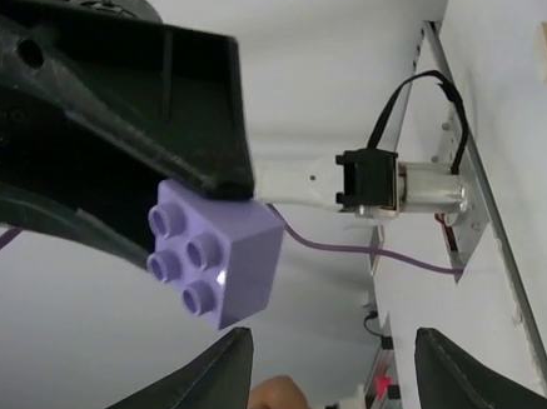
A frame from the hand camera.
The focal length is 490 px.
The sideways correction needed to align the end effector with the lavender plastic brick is 2.8 centimetres to the left.
